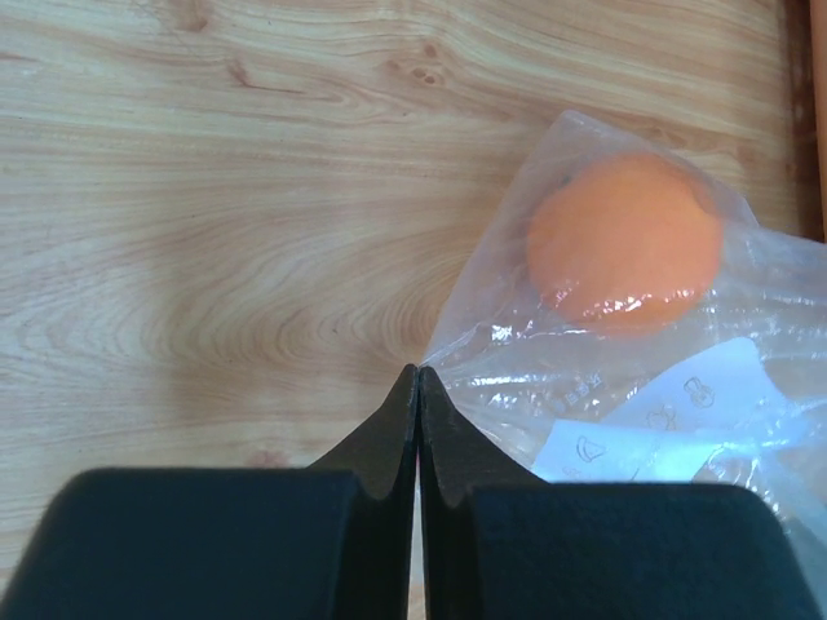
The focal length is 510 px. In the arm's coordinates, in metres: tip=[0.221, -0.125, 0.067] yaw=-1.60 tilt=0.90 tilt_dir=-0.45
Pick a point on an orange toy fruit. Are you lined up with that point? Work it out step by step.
Orange toy fruit: at (624, 246)
Spot straight below the gripper: (352, 356)
Offset right in the picture ≈ 0.091 m
Offset up in the picture ≈ 0.044 m
Picture right, in the arm's axes = (cos(yaw), sin(yaw)) = (cos(-1.60), sin(-1.60)) = (-0.029, -1.000)
Picture up, in the arm's axes = (-sin(yaw), cos(yaw)) = (1.000, -0.029)
Move = offset right · picture right + offset up · picture up = 0.091 · (-0.029, -1.000) + 0.044 · (1.000, -0.029) = (0.041, -0.092) m
New position = tip + move = (0.221, -0.125) + (0.041, -0.092) = (0.262, -0.217) m
Length of the move = √(0.041² + (-0.092)²) = 0.101 m
Lined up (within 0.02 m)? 0.101 ≥ 0.02, so no
